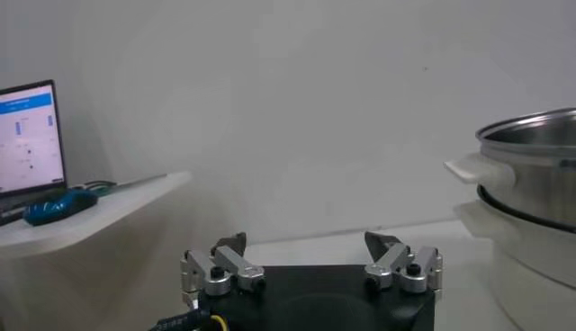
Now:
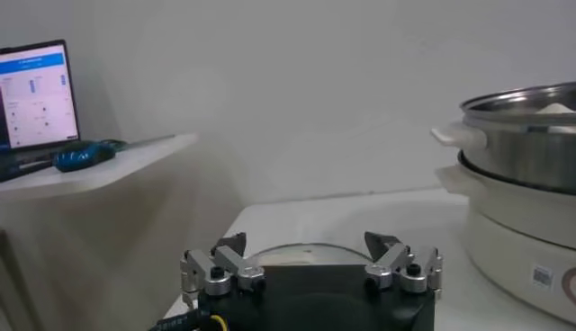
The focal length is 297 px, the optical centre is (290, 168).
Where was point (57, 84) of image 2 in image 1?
[43, 126]
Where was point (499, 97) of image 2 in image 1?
[518, 122]
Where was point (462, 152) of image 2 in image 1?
[482, 187]
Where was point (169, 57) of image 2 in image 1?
[161, 93]
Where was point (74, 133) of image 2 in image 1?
[60, 176]
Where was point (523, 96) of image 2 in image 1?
[545, 121]
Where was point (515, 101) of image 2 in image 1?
[536, 126]
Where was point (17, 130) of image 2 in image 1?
[1, 175]
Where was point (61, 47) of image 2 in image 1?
[49, 87]
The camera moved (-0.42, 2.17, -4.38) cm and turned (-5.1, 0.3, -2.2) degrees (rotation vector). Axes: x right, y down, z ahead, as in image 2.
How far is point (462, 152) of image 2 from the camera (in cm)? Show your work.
Match in image 1: (482, 187)
Lens distortion: small
Without the rotation = (482, 187) rotated by (5.1, -0.3, 2.2) degrees = (479, 168)
Shift in x = 479 − 462 = 17 px
Pixels from centre = 479 − 290 = 189 px
Depth = (focal length × move right − pixels from centre × move ahead) / shift = (297 × (-0.42) − 189 × (-4.38)) / 17 = (-124.74 − (-827.82)) / 17 = 703.08 / 17 = 41.4 cm
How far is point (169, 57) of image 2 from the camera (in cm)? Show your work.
Match in image 1: (161, 93)
Lens distortion: small
Without the rotation = (161, 93) rotated by (5.1, -0.3, 2.2) degrees = (159, 59)
Shift in x = 159 − 169 = -10 px
Pixels from centre = 159 − 290 = -131 px
Depth = (focal length × move right − pixels from centre × move ahead) / shift = (297 × (-0.42) − (-131) × (-4.38)) / (-10) = (-124.74 − 573.78) / (-10) = -698.52 / (-10) = 69.9 cm
